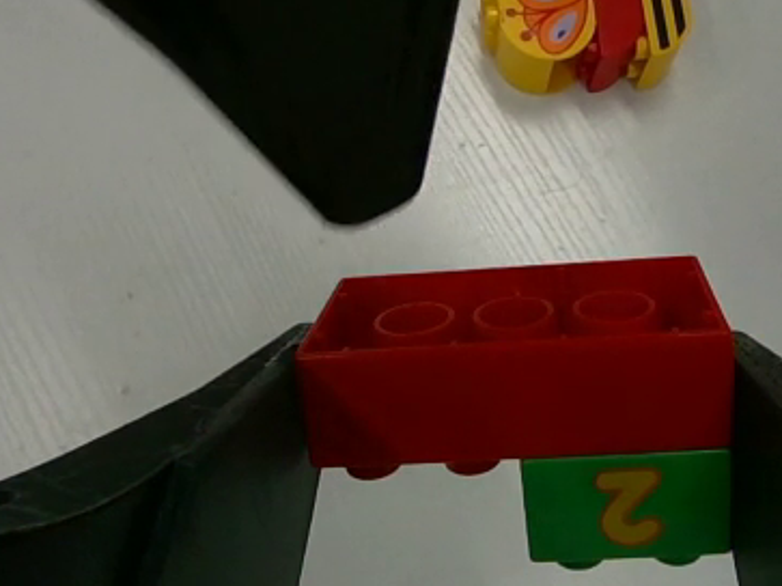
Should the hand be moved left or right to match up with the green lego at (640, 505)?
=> Right.
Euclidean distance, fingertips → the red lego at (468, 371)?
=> Approximately 1.1 inches.
